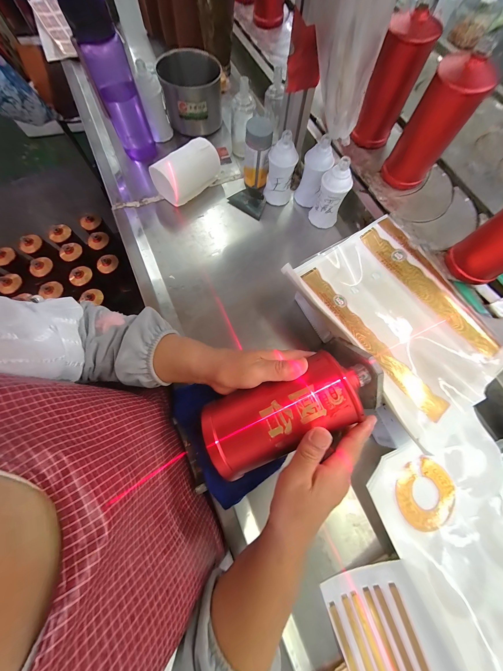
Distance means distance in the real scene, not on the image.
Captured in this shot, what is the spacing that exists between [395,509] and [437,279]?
0.36m

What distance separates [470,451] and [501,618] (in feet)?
0.63

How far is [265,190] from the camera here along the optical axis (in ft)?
1.58

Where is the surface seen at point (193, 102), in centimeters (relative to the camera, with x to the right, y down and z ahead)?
(-12.2, -49.2, 47.0)

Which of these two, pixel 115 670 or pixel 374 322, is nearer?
pixel 115 670

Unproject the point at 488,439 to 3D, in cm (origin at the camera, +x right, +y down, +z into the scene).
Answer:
(36.3, 16.0, 34.0)

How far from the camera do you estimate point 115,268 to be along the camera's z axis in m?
0.89

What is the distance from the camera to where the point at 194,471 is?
303 millimetres

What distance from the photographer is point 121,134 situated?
48.0 cm

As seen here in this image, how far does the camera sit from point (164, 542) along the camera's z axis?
21.3 cm

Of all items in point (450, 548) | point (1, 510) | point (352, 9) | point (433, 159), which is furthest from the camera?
point (433, 159)

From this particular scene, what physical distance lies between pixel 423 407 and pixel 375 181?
1.516ft

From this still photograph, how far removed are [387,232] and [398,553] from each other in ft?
1.58

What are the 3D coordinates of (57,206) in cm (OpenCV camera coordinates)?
(-103.1, -68.5, 118.1)

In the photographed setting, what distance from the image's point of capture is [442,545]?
0.971 feet

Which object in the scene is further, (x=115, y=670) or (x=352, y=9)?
(x=352, y=9)

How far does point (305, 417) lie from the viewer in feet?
0.73

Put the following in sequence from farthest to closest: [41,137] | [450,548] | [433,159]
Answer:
[41,137], [433,159], [450,548]

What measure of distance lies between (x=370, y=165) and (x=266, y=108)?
0.26 m

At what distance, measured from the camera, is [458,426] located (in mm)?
336

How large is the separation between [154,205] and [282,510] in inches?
21.82

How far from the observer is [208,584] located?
238 millimetres
